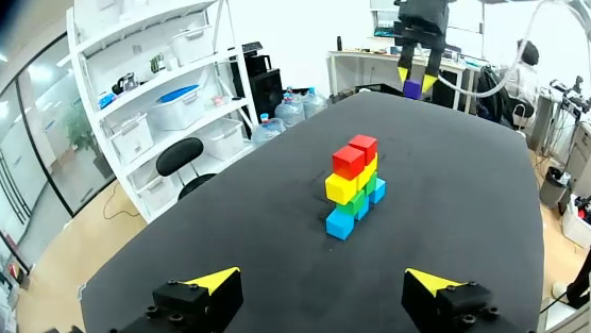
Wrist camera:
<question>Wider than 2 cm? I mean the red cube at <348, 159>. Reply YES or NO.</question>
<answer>YES.</answer>
